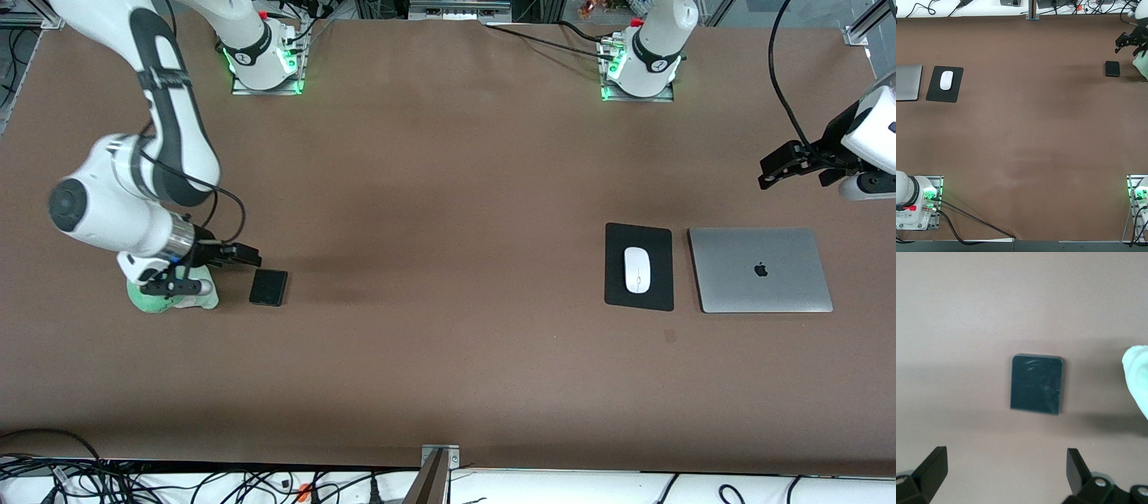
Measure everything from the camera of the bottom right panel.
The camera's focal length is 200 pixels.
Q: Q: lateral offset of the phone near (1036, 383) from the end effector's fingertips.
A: 33 millimetres to the right.
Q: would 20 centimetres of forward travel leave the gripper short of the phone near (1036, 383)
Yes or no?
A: No.
